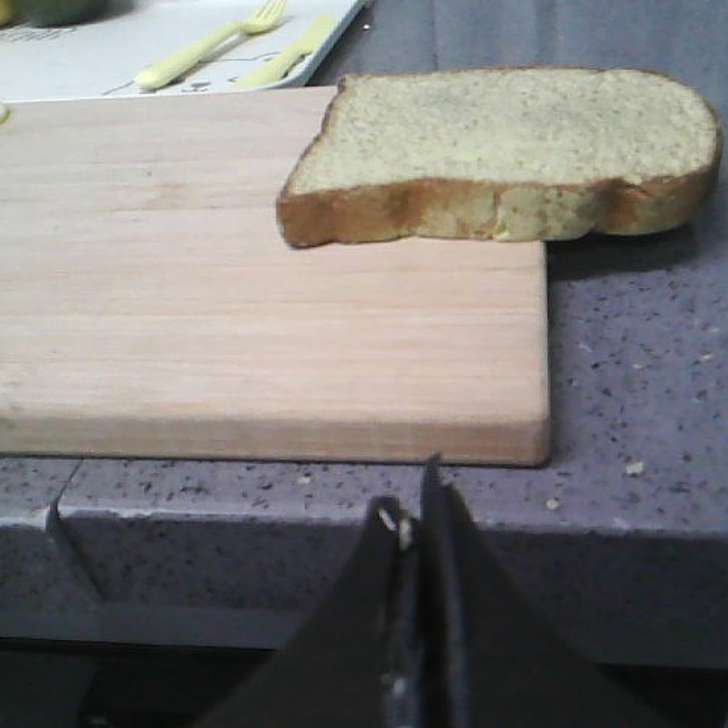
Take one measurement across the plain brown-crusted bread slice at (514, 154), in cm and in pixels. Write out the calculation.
Physical size: about 13.8 cm
Endpoints: (297, 161), (719, 149)
Size in the image = sqrt((719 - 297)^2 + (161 - 149)^2) = 422 px
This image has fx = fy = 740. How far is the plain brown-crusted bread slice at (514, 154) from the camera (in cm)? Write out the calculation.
Depth = focal length * physical size / size in the image = 740 * 13.8 / 422 = 24.2 cm
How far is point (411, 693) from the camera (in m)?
0.09
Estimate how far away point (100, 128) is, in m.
0.35
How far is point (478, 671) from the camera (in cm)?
6.9
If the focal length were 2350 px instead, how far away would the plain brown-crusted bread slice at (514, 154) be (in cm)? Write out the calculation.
Depth = focal length * physical size / size in the image = 2350 * 13.8 / 422 = 76.8 cm
